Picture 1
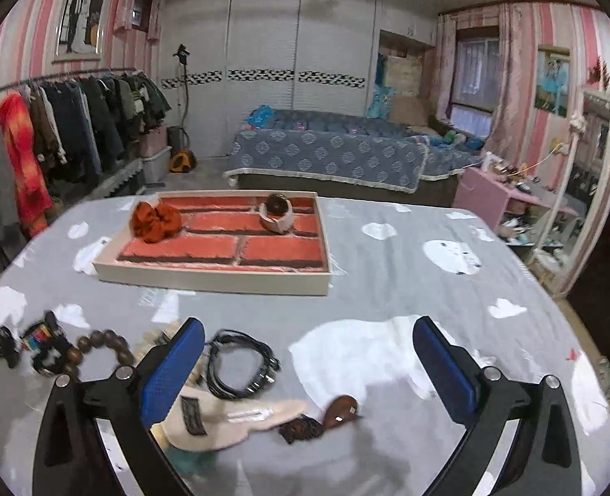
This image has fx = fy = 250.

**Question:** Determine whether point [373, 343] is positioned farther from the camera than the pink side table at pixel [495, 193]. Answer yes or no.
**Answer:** no

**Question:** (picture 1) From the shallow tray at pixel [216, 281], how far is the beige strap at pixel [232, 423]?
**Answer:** Just about 0.168 metres.

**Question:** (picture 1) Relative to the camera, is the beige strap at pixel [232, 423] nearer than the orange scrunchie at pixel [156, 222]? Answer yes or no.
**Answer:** yes

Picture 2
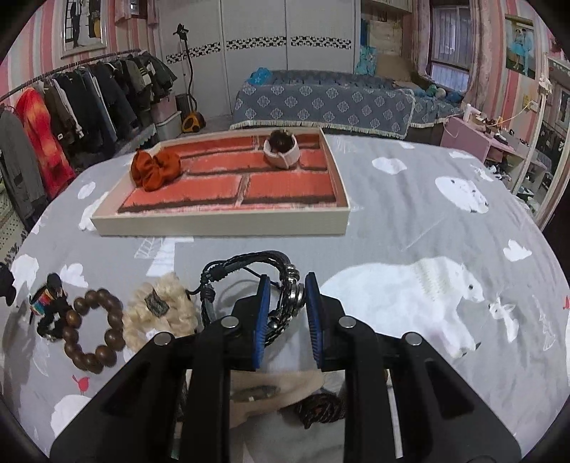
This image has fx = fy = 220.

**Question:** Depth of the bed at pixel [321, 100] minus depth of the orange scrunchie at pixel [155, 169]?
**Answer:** by 0.994 metres

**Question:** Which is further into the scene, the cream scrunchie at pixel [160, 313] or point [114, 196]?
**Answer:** Point [114, 196] is deeper.

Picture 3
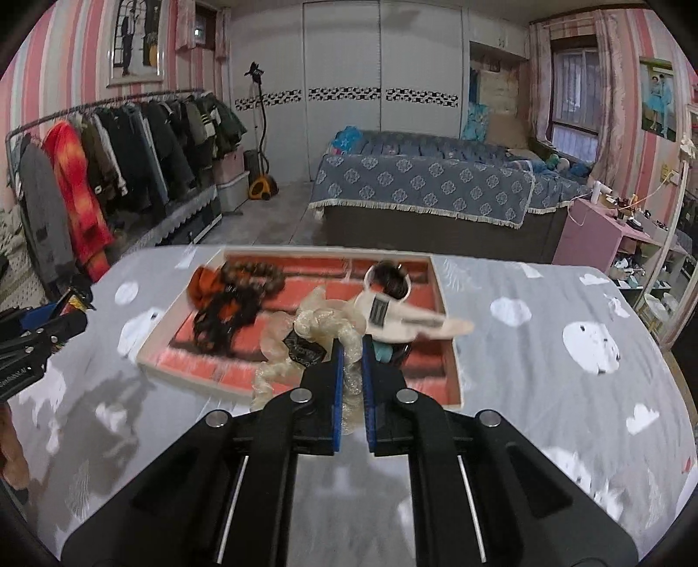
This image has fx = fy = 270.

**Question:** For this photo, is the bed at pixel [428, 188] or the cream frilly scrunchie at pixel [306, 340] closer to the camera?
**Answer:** It's the cream frilly scrunchie.

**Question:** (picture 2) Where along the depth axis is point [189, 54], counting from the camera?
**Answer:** Close to 2.304 metres.

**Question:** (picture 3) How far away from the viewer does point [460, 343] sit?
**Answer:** About 0.282 metres from the camera.

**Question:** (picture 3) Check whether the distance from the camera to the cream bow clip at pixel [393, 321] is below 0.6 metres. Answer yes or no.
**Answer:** yes

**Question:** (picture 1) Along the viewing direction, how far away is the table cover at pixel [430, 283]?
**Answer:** Looks like 0.324 metres.

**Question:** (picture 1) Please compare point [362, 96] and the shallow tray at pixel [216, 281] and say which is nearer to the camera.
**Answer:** Pretty sure it's the shallow tray at pixel [216, 281].

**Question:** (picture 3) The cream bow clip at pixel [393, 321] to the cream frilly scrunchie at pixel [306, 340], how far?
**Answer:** Looks like 0.151 metres.

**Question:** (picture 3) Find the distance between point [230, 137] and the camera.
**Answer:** 2.077 metres from the camera.

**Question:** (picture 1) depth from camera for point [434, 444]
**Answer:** Depth: 0.148 metres.

